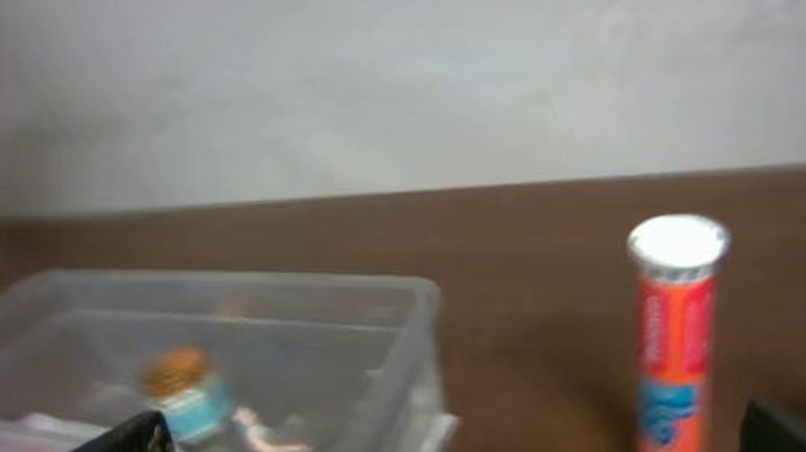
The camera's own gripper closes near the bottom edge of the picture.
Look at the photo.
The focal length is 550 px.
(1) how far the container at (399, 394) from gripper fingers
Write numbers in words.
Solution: Fifteen centimetres
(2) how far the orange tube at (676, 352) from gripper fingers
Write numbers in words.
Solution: Sixteen centimetres
